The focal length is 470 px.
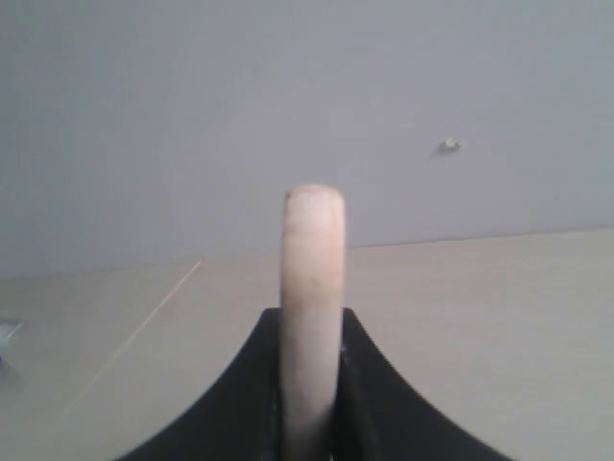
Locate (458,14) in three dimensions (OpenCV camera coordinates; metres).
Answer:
(0.137, -0.175, 0.426)

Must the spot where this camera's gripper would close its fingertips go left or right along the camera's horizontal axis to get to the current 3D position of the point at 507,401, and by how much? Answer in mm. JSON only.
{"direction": "right", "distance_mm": 159}

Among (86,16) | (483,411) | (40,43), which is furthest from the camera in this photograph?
(40,43)

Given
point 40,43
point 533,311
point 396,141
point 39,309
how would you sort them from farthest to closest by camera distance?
point 39,309, point 40,43, point 396,141, point 533,311

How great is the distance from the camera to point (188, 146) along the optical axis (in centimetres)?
71.5

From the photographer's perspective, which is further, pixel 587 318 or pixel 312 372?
pixel 587 318

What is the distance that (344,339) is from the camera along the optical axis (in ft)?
0.34

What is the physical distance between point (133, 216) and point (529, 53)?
735 millimetres

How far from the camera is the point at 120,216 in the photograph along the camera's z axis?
934 mm

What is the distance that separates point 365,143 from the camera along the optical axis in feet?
1.83

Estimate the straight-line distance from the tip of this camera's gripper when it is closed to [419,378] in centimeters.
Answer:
34.9

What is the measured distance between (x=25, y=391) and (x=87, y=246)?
383mm

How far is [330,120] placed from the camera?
0.56 metres

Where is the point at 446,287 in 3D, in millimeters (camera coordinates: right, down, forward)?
(154, 83, 518)

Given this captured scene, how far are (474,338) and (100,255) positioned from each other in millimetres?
893

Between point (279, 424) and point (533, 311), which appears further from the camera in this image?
point (533, 311)

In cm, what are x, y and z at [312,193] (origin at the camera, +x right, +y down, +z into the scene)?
(0.1, -0.3, 8.0)

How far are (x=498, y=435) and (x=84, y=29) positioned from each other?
2.287 ft

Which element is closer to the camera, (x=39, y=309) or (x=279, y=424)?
(x=279, y=424)

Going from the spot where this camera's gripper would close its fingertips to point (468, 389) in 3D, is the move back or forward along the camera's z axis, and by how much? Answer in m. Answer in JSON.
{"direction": "forward", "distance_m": 0.279}

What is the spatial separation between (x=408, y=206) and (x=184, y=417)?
531mm

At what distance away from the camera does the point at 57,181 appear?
3.196ft

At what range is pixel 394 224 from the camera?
61.1cm

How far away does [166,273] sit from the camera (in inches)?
35.76

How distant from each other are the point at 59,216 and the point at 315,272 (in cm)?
112.4

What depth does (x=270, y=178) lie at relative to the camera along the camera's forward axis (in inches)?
26.40

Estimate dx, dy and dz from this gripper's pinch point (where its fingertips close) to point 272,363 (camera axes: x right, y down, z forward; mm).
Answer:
(-6, -2, -27)
